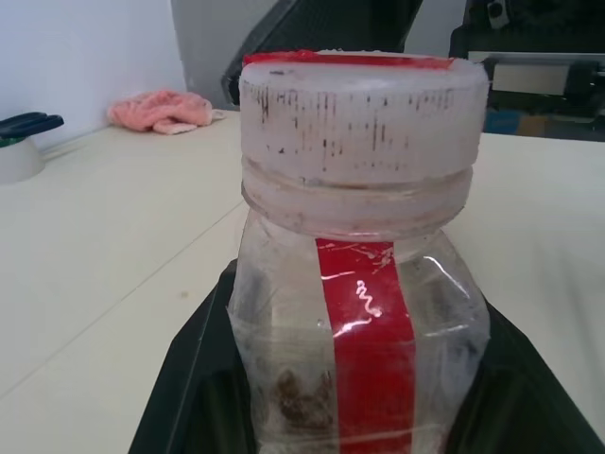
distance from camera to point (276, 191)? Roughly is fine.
6 cm

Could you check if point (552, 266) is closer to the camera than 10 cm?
No

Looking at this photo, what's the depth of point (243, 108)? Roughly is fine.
6 cm

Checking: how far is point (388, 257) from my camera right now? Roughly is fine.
6 cm

